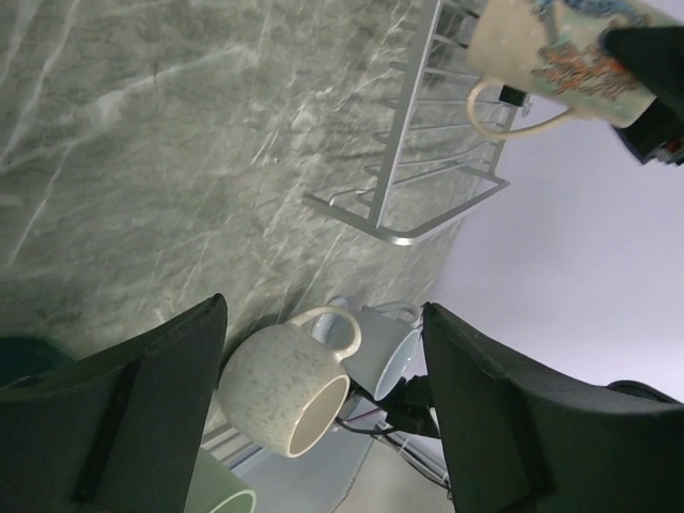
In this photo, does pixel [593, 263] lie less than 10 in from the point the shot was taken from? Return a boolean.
False
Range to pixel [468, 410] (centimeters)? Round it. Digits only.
10
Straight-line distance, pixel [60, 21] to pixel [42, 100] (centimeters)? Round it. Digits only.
3
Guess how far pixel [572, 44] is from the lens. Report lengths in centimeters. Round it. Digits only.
30
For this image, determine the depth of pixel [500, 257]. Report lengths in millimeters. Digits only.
842
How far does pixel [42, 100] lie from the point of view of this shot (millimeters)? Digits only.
163
